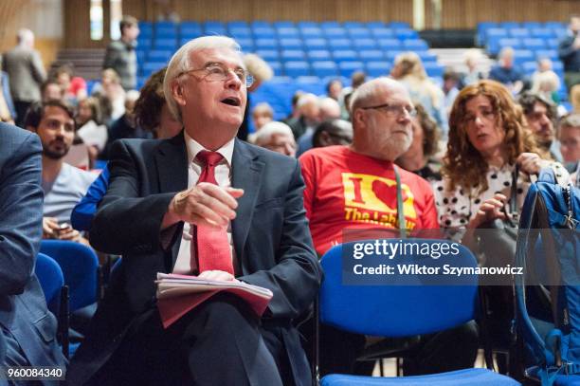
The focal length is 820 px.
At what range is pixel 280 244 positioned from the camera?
2324mm

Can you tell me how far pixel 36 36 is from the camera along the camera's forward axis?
12539mm

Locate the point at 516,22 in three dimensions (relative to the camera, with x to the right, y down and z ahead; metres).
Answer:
(4.26, -3.22, 15.46)

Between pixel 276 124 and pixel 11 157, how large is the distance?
2278 mm

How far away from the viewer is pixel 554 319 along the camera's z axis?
2385 millimetres

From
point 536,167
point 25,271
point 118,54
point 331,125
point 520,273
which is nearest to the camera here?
point 25,271

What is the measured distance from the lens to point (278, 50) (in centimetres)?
1298

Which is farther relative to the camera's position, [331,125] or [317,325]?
[331,125]

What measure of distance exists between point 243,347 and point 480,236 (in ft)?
4.46

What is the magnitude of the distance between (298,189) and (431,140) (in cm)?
215

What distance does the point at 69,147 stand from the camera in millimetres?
3645

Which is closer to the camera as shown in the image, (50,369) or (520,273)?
(50,369)

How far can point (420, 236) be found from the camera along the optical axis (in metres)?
3.07

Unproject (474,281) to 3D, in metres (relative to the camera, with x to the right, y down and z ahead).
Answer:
(0.61, 0.29, 2.72)

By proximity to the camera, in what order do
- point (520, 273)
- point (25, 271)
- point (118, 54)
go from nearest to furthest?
point (25, 271), point (520, 273), point (118, 54)

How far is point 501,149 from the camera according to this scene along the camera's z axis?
3.39 meters

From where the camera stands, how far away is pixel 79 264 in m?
2.86

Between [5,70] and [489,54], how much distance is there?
8.15 meters

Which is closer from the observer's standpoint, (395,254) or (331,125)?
(395,254)

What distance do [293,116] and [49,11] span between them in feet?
22.8

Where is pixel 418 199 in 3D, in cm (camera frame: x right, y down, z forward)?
(52, 3, 330)

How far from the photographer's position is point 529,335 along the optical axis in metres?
2.43

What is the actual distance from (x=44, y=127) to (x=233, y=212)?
2037 millimetres
